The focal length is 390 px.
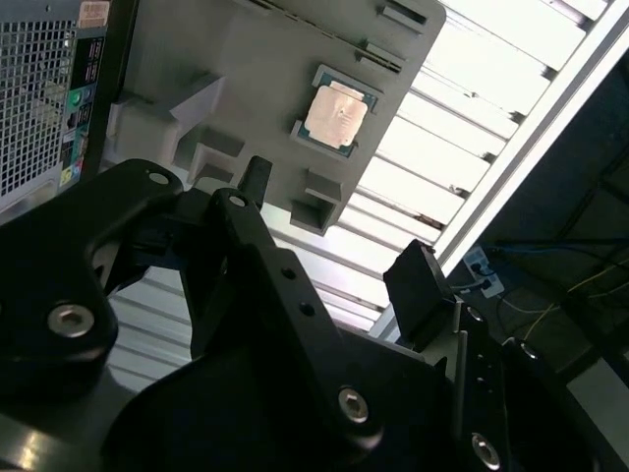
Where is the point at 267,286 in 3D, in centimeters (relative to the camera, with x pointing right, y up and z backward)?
(-0.9, -1.1, -7.9)

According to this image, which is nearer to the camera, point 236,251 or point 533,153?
point 236,251

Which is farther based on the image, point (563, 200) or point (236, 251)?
point (563, 200)

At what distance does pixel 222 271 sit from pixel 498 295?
1.534 meters

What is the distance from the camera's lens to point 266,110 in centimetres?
32.9

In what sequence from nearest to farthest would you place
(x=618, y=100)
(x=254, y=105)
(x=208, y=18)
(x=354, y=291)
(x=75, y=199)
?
(x=75, y=199)
(x=208, y=18)
(x=254, y=105)
(x=354, y=291)
(x=618, y=100)

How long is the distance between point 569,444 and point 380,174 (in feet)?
0.964

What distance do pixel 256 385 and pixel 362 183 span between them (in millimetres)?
312

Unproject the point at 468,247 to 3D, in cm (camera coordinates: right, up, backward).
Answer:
(15.9, -1.4, -39.7)

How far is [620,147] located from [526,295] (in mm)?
576

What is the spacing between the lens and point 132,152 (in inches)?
8.10

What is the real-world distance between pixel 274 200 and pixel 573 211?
4.167ft

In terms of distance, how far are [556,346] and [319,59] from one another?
170.4 cm

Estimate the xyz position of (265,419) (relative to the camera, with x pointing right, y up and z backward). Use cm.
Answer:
(-0.8, -3.0, -6.3)

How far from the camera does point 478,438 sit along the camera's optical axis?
0.224 feet

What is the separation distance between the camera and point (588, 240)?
1276mm

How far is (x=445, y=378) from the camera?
8.9 centimetres

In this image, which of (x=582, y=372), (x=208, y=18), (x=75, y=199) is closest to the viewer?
(x=75, y=199)

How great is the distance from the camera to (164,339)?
476mm

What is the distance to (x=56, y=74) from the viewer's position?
0.255m

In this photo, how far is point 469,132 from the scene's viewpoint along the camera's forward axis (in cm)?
34.2

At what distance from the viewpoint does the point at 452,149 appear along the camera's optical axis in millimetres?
349
